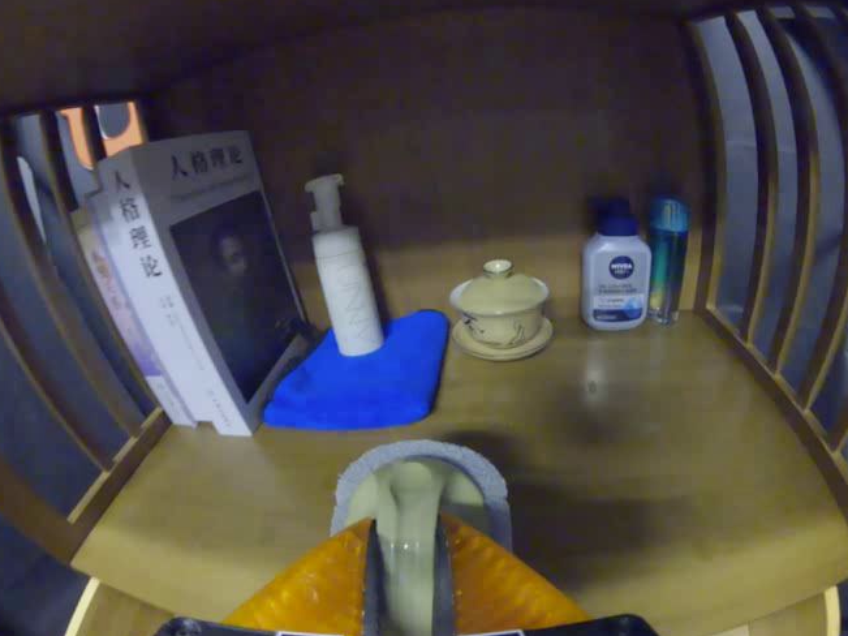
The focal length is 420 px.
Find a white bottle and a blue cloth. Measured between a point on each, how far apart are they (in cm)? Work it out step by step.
White bottle: pixel (616, 253), depth ≈ 32.1 cm
Blue cloth: pixel (344, 392), depth ≈ 32.0 cm
Offset across the image ≈ 26.5 cm
Depth offset = 32.1 − 32.0 = 0.1 cm
Total distance = √(offset across the image² + depth offset²) = √(26.5² + 0.1²) = 26.5 cm
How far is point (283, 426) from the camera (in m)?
0.32
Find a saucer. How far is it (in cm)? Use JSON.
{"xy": [536, 344], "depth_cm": 34.4}
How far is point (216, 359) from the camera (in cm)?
28.8
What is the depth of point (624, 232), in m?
0.31
